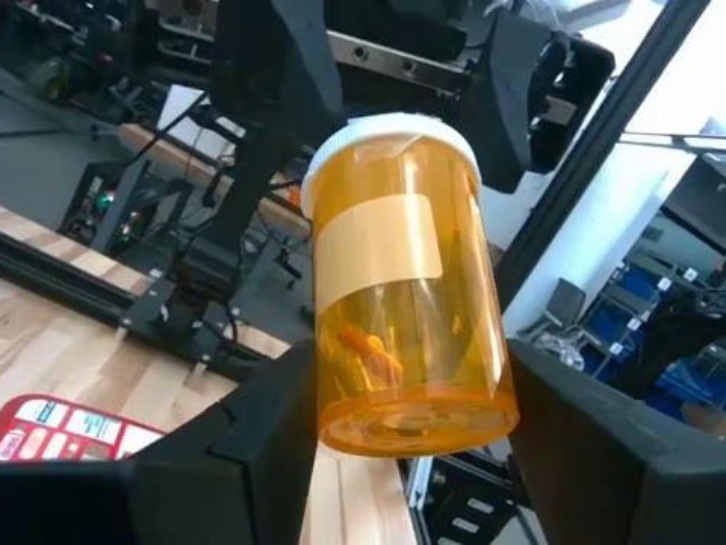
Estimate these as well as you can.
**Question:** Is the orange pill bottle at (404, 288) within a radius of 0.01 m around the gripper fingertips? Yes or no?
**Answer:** no

